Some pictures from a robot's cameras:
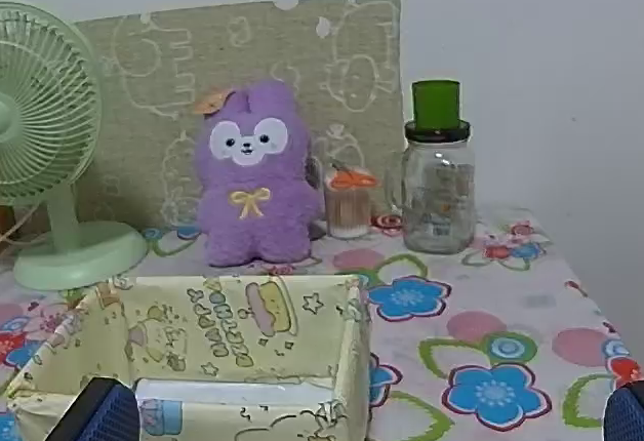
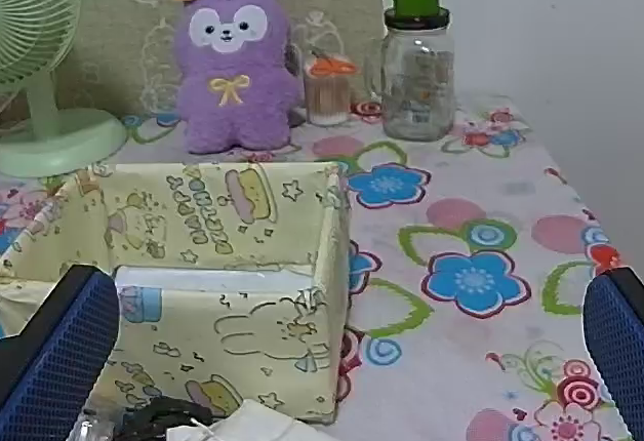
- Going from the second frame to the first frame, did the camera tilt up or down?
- Up.
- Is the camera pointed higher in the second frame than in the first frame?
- No.
